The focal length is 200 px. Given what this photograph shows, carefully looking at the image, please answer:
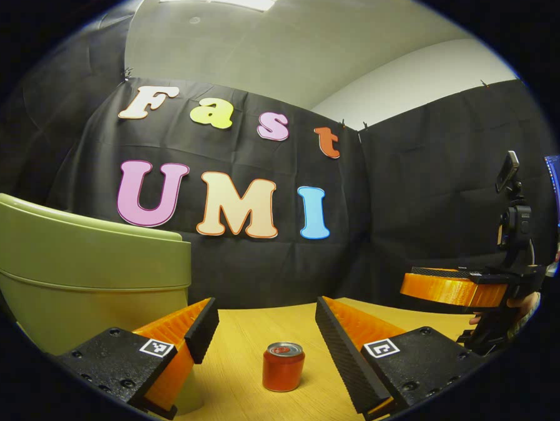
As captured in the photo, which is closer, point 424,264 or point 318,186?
point 424,264

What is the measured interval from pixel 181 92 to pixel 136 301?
118.8 cm

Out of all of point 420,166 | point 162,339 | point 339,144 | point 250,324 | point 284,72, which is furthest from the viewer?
point 284,72

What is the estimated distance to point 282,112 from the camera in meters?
1.09

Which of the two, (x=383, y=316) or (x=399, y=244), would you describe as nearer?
(x=383, y=316)

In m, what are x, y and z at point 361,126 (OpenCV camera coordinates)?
(0.663, -0.761, 1.360)

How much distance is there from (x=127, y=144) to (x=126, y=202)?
304 mm

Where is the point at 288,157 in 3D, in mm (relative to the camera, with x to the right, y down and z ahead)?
(44, -311, 990)

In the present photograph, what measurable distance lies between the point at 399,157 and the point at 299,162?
58.8cm

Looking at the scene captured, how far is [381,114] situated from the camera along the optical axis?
117.3 cm

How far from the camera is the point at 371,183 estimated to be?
44.08 inches

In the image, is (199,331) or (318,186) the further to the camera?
(318,186)

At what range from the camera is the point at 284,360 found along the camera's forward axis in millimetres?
200

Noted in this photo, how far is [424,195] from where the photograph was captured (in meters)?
0.78

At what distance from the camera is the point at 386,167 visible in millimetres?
1034

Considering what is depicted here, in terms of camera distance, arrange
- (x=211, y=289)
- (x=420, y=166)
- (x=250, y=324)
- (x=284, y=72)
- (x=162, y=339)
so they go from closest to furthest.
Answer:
(x=162, y=339)
(x=250, y=324)
(x=211, y=289)
(x=420, y=166)
(x=284, y=72)

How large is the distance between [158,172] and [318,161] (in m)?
0.82

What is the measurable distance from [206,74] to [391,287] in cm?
270.6

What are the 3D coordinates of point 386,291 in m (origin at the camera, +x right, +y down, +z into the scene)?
(0.556, 0.469, 0.838)

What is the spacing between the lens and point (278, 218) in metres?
0.86

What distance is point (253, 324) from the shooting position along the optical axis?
532 mm

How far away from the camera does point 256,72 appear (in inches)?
65.64

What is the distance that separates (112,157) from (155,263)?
82.9 centimetres
